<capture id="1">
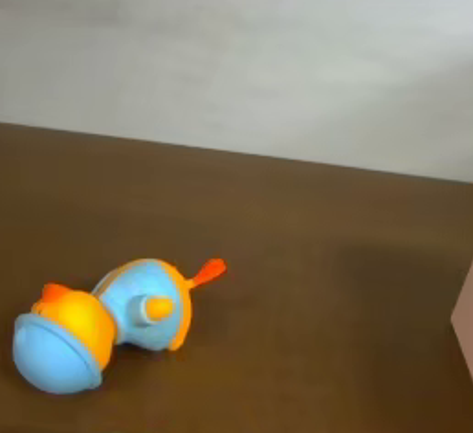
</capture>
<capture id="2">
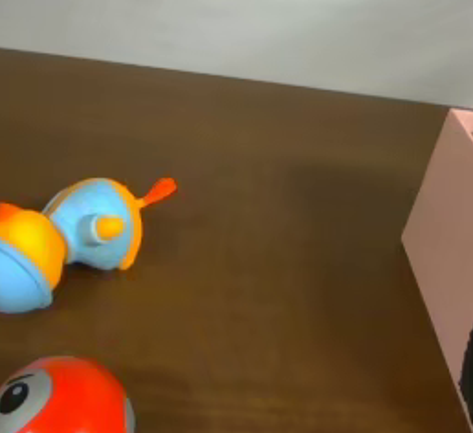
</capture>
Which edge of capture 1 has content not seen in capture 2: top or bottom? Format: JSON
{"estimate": "top"}
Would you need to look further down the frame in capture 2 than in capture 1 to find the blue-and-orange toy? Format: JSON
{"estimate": "no"}
